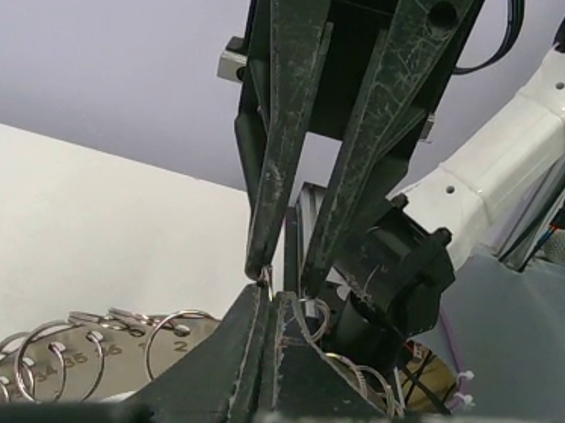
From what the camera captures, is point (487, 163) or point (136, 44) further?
point (136, 44)

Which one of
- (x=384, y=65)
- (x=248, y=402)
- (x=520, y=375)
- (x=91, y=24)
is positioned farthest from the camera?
(x=91, y=24)

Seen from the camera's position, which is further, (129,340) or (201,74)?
(201,74)

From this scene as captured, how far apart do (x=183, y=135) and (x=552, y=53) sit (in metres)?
0.438

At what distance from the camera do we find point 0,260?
50.1 cm

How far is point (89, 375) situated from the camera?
0.418m

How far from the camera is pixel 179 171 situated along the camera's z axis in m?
0.771

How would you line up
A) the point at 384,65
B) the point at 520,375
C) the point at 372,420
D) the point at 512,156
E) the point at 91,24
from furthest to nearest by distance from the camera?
the point at 91,24
the point at 520,375
the point at 512,156
the point at 384,65
the point at 372,420

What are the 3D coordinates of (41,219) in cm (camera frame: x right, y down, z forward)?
(-22.7, 0.8, 56.3)

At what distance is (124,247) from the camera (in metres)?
0.568

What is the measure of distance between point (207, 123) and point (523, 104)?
396 millimetres

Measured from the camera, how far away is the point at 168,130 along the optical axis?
74.4 cm

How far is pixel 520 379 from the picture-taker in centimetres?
58.7

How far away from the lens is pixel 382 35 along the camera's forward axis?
16.1cm

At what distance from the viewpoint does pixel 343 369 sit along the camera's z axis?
0.493 m

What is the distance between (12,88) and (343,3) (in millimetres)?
649

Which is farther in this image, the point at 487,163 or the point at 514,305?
the point at 514,305

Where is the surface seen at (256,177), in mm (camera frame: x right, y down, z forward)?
(-8, -11, 190)

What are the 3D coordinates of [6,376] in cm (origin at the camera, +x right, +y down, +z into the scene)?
(-18.6, 11.1, 39.7)

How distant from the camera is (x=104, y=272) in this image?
528mm

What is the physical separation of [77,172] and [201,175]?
171 millimetres

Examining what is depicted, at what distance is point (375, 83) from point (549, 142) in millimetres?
337

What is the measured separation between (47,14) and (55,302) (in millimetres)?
362
